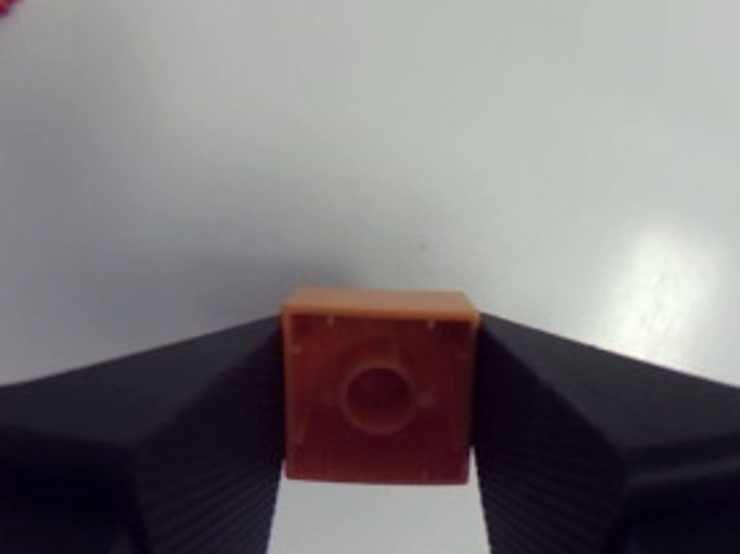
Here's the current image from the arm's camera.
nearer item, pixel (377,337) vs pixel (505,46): pixel (377,337)
